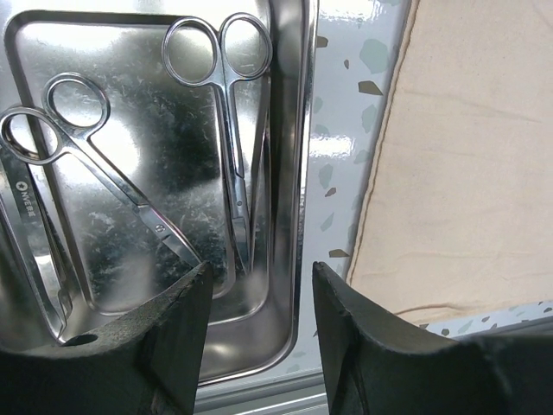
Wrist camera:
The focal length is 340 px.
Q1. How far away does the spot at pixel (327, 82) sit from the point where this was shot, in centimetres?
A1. 19.4

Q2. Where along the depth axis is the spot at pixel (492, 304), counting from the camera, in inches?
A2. 13.4

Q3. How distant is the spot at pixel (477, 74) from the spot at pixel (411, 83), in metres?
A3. 0.049

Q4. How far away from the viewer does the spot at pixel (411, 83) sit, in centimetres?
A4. 20.5

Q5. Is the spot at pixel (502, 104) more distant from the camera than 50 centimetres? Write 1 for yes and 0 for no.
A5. 0

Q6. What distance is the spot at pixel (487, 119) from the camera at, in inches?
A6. 9.3

